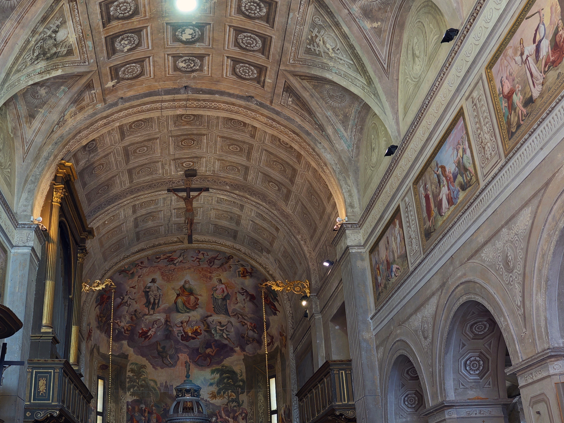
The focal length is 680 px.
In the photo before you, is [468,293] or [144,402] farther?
[144,402]

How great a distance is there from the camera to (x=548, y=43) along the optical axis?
9.25 metres

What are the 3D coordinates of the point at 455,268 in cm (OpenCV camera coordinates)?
(299, 97, 1238)

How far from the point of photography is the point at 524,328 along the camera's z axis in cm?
975

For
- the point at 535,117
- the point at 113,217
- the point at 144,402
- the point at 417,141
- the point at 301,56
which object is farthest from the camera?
the point at 144,402

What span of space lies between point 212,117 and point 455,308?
1228 cm

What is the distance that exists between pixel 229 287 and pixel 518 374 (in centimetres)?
2373

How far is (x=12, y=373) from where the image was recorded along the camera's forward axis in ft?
51.5

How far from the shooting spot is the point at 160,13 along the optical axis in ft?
58.3

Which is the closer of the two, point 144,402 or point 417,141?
point 417,141

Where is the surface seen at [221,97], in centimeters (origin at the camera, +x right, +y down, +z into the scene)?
(-190, -354, 2102)

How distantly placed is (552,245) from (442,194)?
4.35 metres

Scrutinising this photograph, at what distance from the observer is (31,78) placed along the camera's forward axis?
642 inches

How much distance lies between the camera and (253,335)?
32.9 metres

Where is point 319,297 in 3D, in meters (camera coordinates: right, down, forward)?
(1.26, 2.97, 24.37)

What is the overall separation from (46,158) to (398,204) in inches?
387

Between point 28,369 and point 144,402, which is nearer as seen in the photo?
point 28,369

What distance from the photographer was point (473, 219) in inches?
459

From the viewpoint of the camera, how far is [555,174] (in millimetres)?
8970

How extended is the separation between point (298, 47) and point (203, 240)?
1440cm

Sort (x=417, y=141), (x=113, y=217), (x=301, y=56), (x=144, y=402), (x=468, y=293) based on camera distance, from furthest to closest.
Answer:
(x=144, y=402)
(x=113, y=217)
(x=301, y=56)
(x=417, y=141)
(x=468, y=293)

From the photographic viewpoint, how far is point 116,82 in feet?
64.3

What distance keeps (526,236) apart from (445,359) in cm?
393
